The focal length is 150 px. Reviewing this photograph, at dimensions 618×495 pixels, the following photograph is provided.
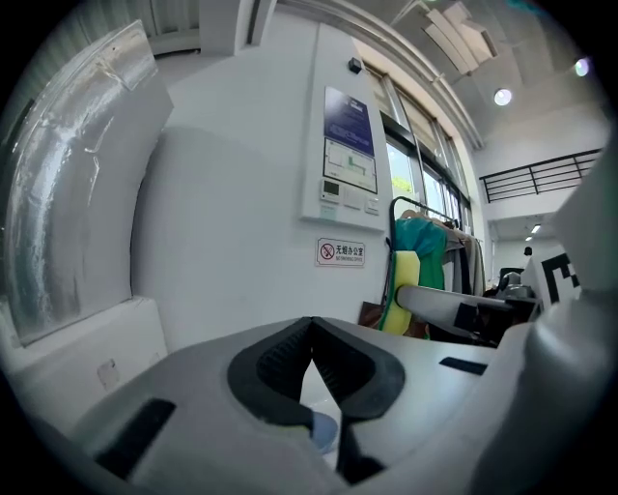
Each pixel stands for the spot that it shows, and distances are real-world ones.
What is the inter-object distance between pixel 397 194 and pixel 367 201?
0.875m

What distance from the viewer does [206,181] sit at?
424mm

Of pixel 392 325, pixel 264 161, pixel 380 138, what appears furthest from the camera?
pixel 380 138

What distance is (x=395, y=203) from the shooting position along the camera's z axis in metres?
0.691

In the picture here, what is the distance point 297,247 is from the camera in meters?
0.544

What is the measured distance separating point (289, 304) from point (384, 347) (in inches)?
19.78

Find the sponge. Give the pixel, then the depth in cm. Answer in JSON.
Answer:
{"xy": [407, 268], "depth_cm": 13.3}

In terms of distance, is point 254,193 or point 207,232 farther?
point 254,193

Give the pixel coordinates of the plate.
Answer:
[325, 431]

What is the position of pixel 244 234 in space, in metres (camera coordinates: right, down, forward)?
(-0.220, -0.043, 0.474)

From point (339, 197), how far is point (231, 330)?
0.639 metres

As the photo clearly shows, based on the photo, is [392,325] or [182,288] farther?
[182,288]

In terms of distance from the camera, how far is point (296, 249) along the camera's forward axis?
0.542 meters

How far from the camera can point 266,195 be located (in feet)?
1.658

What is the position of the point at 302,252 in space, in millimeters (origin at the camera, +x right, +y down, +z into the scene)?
(-24, 22, 550)

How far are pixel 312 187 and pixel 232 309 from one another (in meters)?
0.526

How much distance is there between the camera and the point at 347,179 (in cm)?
58.4

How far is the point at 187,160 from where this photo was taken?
1.293 ft

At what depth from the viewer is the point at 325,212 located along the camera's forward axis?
0.541m
